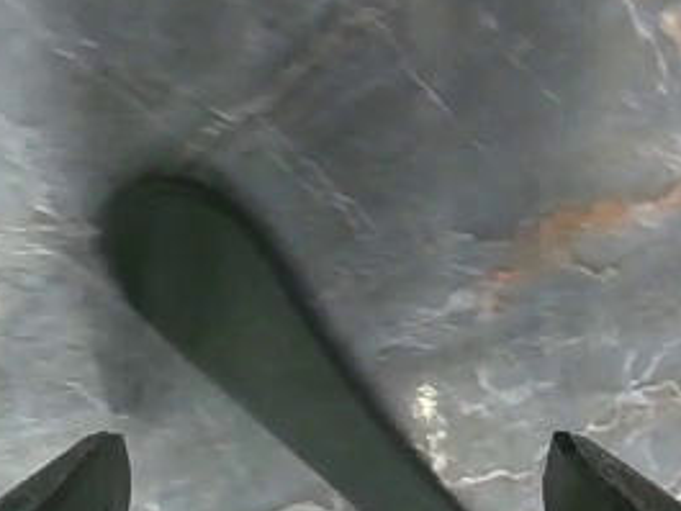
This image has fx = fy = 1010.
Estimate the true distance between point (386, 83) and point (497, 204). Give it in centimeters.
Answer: Somewhere around 2.5 centimeters.
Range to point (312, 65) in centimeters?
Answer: Estimated at 12.9 centimeters.
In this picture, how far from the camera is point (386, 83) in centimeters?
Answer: Maybe 13.1 centimeters.
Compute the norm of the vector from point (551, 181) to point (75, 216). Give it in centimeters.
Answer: Around 6.6 centimeters.
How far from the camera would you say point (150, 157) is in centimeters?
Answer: Its depth is about 13.3 centimeters.
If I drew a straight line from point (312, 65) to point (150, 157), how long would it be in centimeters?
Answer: 2.4 centimeters or so.
